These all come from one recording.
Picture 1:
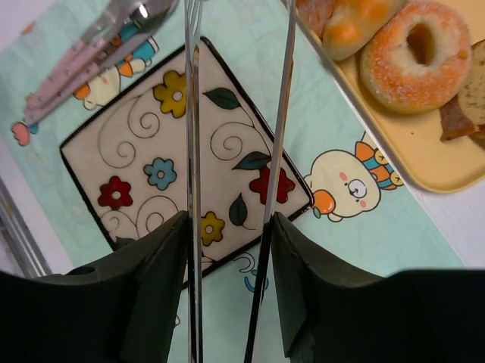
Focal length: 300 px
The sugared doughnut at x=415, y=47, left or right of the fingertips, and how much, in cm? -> right: 15.5 cm
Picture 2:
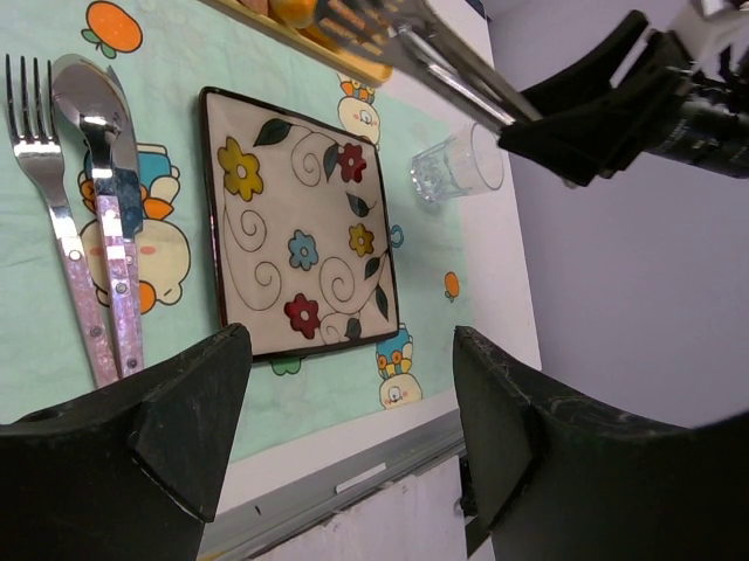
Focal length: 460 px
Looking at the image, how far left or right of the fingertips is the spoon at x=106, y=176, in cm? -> left: 15.7 cm
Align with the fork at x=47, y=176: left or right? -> left
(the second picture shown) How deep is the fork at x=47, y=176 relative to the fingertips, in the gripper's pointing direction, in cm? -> 13.5 cm
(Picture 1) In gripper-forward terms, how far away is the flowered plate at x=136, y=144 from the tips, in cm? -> 15.9 cm
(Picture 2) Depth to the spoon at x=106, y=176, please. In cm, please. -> 28.4 cm
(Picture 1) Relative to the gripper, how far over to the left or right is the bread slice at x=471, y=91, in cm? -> right: 19.9 cm
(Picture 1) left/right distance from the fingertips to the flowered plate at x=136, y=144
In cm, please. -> left: 11.1 cm
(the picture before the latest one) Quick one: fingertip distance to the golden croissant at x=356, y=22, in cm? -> 20.6 cm
